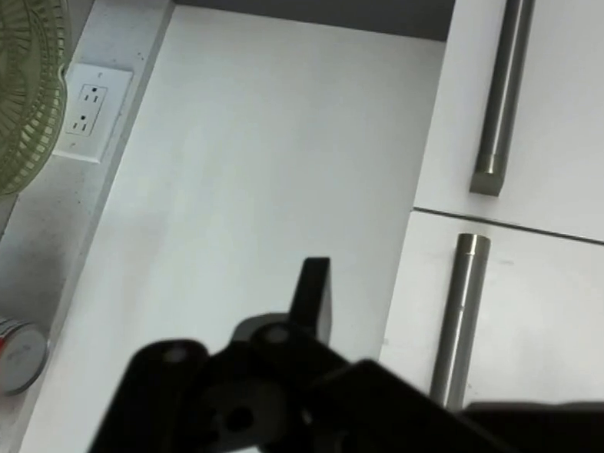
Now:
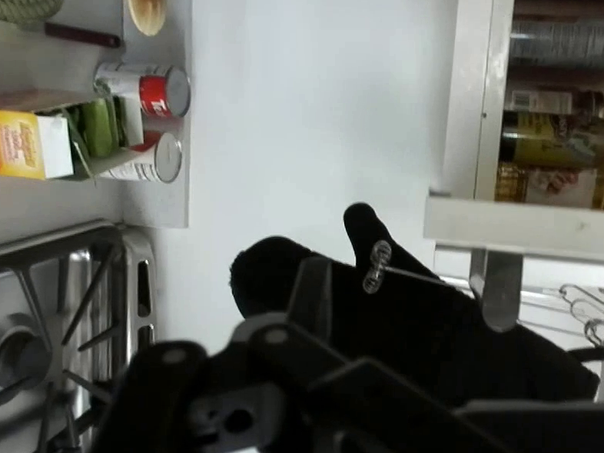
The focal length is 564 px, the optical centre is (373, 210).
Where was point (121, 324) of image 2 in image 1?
out of view
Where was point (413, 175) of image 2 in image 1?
out of view
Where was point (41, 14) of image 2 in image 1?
out of view
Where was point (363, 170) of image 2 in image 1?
out of view
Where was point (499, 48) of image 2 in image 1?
hidden
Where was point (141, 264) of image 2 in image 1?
out of view
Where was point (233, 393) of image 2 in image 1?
on the gripper
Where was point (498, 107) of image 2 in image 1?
out of view
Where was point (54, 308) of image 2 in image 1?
out of view
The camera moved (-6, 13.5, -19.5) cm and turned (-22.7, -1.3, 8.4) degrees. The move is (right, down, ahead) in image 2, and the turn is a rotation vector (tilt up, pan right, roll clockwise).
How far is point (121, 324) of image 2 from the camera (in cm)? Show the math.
Same point in image 1: out of view, so can't triangulate
Depth by eye ≈ 84.0 cm
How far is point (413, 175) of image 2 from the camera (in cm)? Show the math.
Same point in image 1: out of view, so can't triangulate
Depth by eye ≈ 83.9 cm
